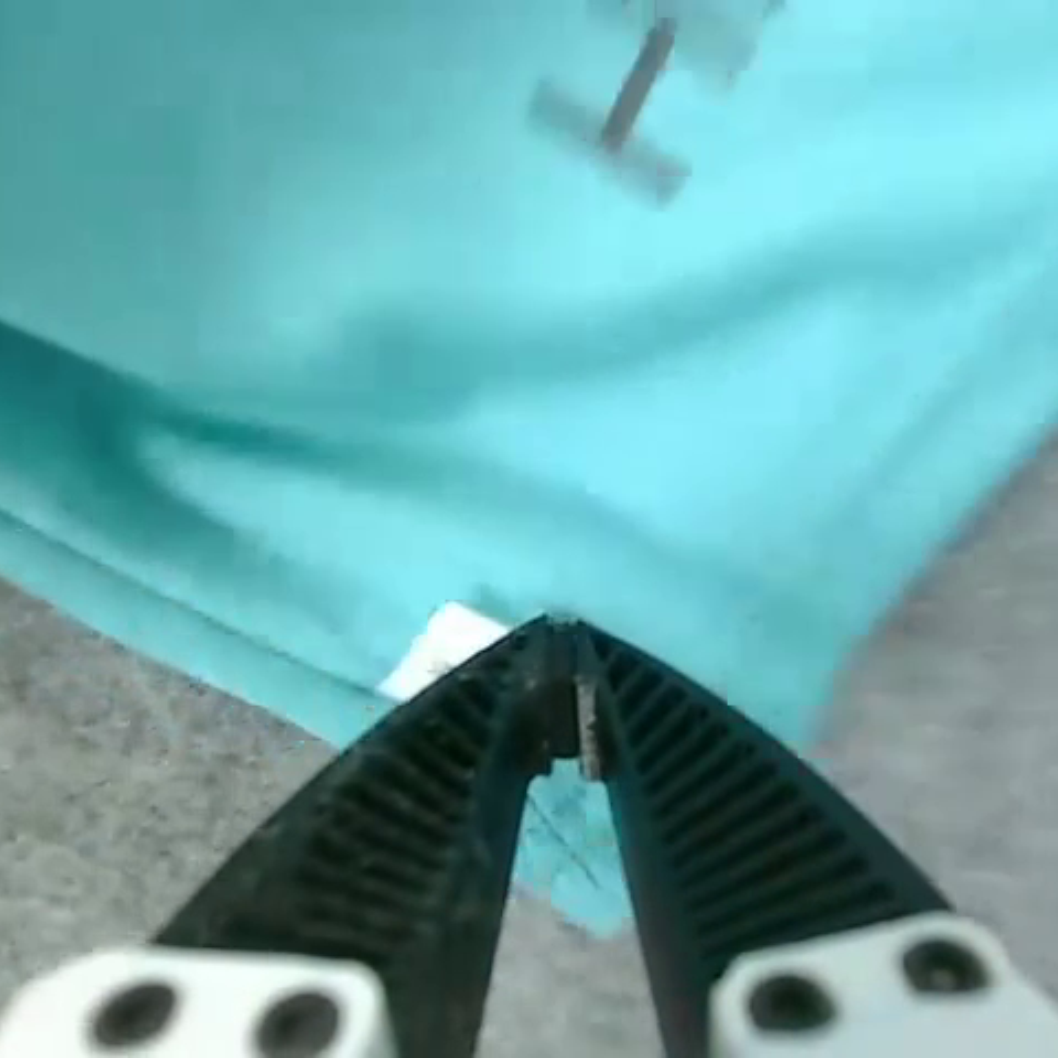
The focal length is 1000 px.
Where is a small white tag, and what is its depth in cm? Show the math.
Position in the image: (459, 633)
Endpoints: (382, 681), (481, 616)
Apparent span = √((481 − 382)² + (681 − 616)²) = 118 px
True span ≈ 1.9 cm
Distance = focal length × true span ÷ apparent span = 1000 × 1.9 ÷ 118 = 16.1 cm
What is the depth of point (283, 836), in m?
0.091
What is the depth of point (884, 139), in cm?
13.3
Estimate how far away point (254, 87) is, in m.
0.128
